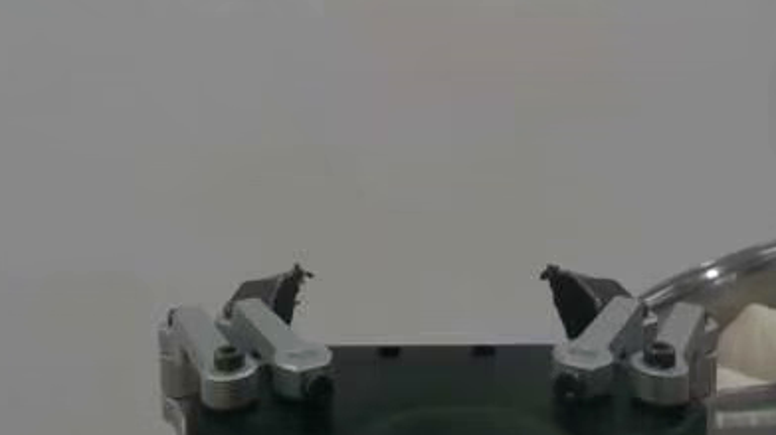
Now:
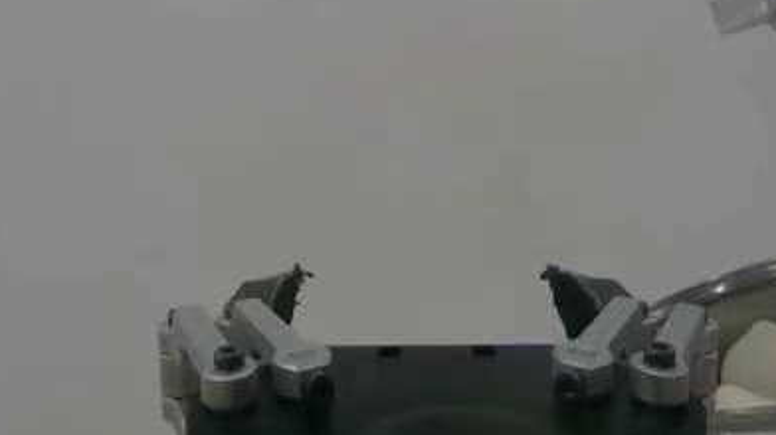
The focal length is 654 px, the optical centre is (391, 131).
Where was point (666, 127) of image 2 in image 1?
[656, 117]
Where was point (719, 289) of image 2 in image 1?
[711, 274]
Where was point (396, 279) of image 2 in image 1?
[392, 274]
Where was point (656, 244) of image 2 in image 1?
[649, 232]
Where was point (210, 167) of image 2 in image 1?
[204, 166]
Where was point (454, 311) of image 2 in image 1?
[450, 304]
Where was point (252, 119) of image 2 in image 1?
[244, 118]
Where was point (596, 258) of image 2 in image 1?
[589, 252]
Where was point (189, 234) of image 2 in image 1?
[184, 234]
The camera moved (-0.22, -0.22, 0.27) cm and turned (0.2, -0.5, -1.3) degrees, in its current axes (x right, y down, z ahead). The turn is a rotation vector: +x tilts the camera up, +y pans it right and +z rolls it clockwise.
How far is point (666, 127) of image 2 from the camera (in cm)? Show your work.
In image 1: (656, 117)
Lens distortion: small
Without the rotation = (656, 117) rotated by (-0.2, 0.5, 1.3) degrees = (663, 125)
Shift in x = 663 - 666 = -3 px, too small to triangulate
Estimated depth ≈ 68.9 cm
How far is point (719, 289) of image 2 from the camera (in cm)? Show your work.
In image 1: (711, 274)
Lens distortion: small
Without the rotation = (711, 274) rotated by (-0.2, 0.5, 1.3) degrees = (715, 284)
Shift in y = 284 - 289 = -5 px, too small to triangulate
Estimated depth ≈ 49.8 cm
